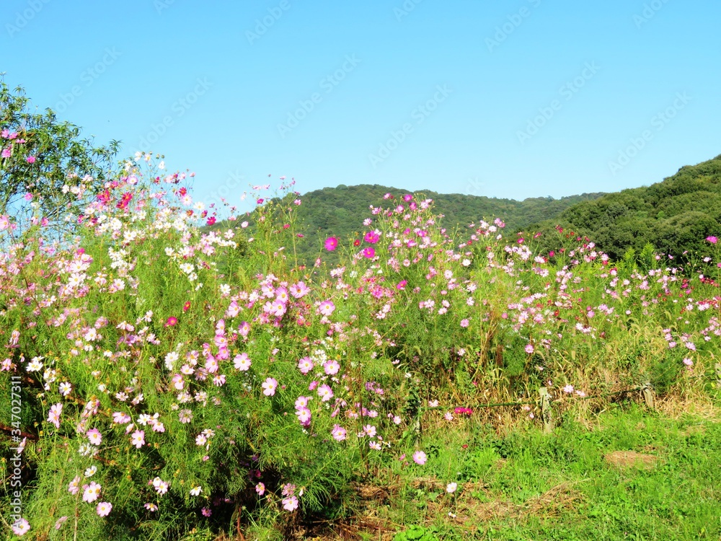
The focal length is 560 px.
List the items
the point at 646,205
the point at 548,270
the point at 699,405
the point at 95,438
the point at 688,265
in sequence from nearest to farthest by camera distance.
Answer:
the point at 95,438 → the point at 699,405 → the point at 548,270 → the point at 688,265 → the point at 646,205

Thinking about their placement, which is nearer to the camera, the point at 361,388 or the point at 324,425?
the point at 324,425

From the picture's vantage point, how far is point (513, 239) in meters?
10.7

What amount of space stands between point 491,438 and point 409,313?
42.6 inches

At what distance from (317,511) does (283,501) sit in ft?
1.16

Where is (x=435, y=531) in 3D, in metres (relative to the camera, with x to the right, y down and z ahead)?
(0.39, 1.35, 2.91)

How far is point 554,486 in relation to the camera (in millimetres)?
3393

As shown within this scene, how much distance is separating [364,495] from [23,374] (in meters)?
2.04

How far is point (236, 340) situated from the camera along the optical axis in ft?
8.89

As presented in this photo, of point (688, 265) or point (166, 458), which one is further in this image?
point (688, 265)

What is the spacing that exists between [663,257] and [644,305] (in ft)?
21.4

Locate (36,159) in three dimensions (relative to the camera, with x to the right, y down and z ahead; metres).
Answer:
(-6.79, -2.34, 11.79)

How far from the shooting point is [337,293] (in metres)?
4.23

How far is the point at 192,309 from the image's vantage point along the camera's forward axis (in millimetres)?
3053

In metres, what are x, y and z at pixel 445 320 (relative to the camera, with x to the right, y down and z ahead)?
(0.66, 0.39, 4.38)

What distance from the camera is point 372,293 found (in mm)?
4324

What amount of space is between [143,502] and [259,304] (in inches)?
42.3

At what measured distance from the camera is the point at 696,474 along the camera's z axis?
3641 mm

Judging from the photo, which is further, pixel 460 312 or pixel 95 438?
pixel 460 312

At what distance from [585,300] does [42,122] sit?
1167cm

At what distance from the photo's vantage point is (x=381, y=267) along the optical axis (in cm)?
476

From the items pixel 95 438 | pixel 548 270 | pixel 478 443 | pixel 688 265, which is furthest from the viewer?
pixel 688 265

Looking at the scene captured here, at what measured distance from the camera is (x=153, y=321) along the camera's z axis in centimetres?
296
